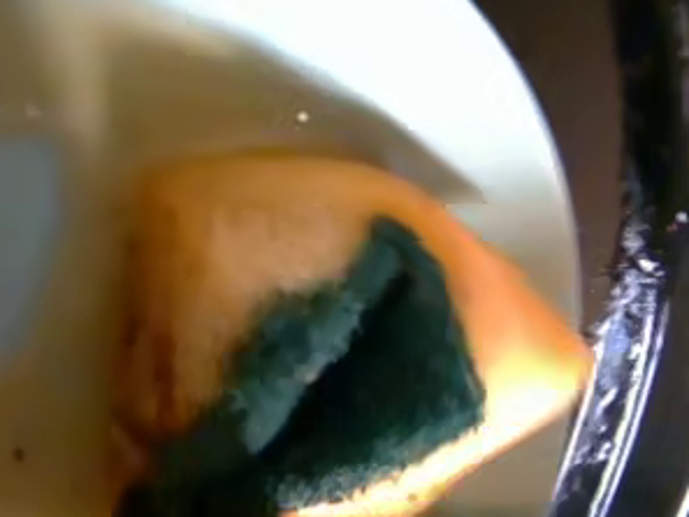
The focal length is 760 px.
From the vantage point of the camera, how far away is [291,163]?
0.288 feet

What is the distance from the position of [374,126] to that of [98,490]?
5.7cm

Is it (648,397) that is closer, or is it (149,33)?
(149,33)

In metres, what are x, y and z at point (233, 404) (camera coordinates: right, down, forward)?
(-0.012, 0.016, 0.082)

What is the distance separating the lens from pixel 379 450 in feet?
0.30

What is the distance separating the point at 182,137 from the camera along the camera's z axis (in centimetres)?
8.1

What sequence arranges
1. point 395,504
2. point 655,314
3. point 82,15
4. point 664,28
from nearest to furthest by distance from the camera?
point 82,15, point 395,504, point 664,28, point 655,314

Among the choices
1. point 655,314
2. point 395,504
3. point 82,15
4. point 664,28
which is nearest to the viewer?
point 82,15

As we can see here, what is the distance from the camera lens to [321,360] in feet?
0.29

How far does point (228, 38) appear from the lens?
0.256ft

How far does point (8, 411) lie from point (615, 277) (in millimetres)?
141

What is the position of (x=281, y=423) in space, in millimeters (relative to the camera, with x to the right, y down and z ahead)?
(-7, 19, 86)

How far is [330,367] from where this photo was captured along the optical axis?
0.296 ft

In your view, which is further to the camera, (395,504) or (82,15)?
(395,504)

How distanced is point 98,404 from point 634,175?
0.411 feet

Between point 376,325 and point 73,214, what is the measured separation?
3.8cm

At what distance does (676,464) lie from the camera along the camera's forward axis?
0.23m

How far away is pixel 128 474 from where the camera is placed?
8.3 cm

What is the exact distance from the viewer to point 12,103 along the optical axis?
2.61 inches

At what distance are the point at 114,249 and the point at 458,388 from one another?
44 millimetres

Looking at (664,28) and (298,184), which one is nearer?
(298,184)

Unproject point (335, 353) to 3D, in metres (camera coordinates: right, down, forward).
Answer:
(-0.002, 0.011, 0.089)
